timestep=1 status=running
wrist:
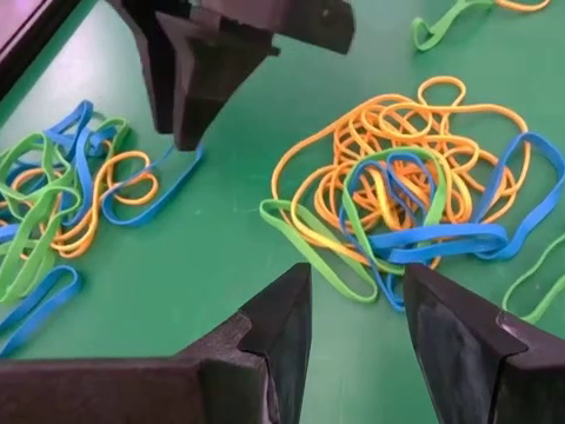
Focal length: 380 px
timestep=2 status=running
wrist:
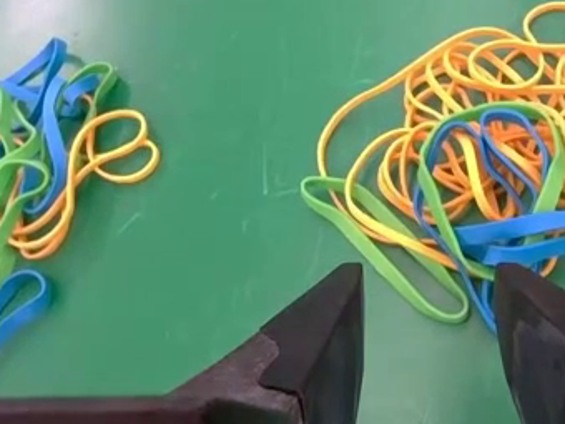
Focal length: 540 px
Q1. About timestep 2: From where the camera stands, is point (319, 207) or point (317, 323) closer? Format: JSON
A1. {"value": "point (317, 323)"}

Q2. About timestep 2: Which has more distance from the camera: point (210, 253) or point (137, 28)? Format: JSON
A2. {"value": "point (137, 28)"}

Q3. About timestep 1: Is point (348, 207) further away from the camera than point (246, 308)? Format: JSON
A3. {"value": true}

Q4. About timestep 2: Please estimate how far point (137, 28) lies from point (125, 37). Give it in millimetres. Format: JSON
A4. {"value_mm": 8}

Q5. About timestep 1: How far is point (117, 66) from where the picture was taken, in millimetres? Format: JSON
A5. {"value_mm": 338}

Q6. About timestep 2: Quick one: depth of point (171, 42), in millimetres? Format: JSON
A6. {"value_mm": 298}

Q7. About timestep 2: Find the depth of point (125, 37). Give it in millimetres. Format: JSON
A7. {"value_mm": 313}

